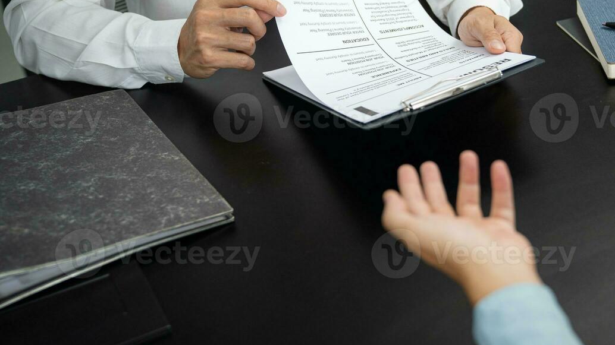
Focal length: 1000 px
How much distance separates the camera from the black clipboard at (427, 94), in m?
1.104

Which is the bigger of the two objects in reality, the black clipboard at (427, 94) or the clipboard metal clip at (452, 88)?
black clipboard

